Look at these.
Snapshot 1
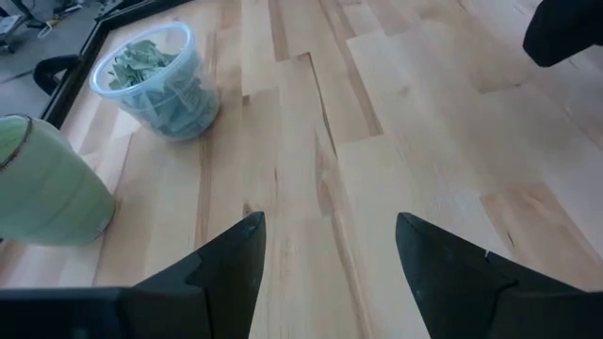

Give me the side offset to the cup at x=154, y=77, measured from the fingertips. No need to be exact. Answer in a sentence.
It's 13 cm left.
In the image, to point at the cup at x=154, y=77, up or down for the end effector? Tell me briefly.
Up, toward the cup at x=154, y=77.
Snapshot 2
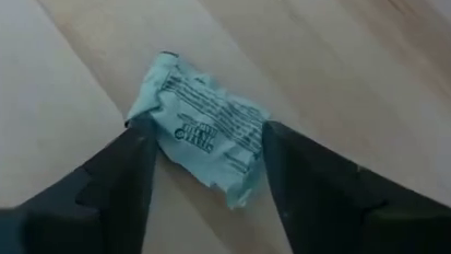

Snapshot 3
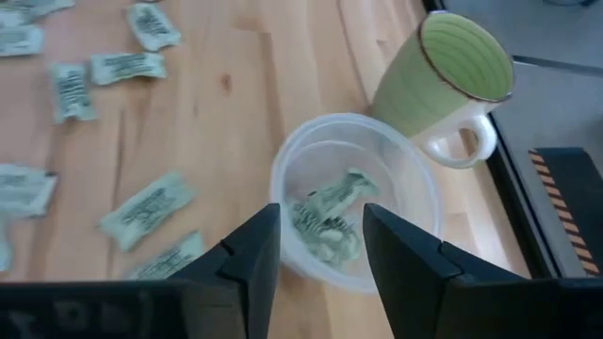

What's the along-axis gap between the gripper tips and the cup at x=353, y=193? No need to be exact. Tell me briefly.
About 10 cm along the axis.
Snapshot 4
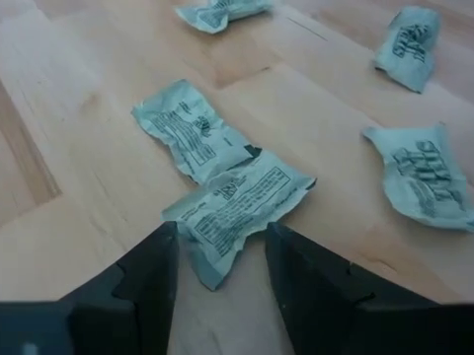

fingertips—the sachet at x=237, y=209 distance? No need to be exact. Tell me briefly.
1 cm away.
